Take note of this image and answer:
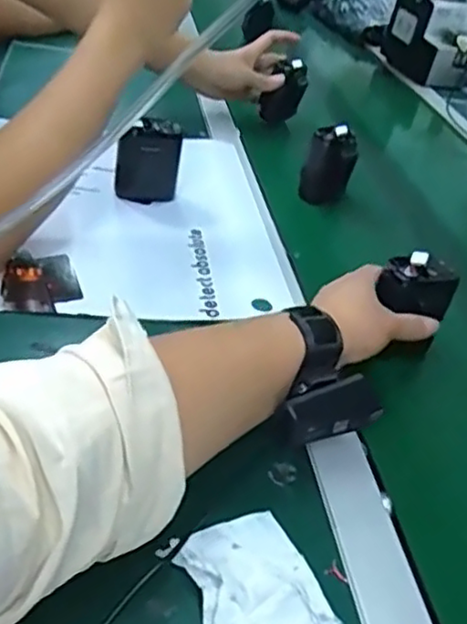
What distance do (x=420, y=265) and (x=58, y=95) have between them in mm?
338

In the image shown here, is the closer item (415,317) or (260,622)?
(260,622)

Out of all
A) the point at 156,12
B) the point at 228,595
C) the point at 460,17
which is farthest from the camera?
the point at 460,17

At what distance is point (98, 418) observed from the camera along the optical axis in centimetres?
29.5

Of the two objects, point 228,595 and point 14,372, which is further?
point 228,595

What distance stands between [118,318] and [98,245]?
0.359 metres

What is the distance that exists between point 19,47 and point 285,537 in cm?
102.7

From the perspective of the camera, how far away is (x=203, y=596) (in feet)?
1.156

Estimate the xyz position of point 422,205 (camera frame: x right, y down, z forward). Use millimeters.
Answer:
(394, -222, 1397)

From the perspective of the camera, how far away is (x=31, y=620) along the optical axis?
13.04 inches

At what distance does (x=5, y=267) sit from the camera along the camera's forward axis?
0.574 meters

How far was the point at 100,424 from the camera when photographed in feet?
0.968

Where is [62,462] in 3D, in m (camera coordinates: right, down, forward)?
(-0.073, 0.064, 0.283)

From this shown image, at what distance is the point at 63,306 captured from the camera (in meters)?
0.550

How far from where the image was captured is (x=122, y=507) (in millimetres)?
313

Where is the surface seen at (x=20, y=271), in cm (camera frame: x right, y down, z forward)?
(-18.7, -3.6, 57.9)

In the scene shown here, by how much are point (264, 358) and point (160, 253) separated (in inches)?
11.25

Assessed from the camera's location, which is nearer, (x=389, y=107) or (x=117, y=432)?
(x=117, y=432)

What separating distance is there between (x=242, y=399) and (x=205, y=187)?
1.430ft

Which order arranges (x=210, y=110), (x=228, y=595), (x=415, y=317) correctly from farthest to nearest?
(x=210, y=110)
(x=415, y=317)
(x=228, y=595)

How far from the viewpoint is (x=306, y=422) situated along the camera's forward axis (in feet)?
1.388

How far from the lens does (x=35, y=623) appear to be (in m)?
0.332

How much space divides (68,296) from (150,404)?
27.9 centimetres
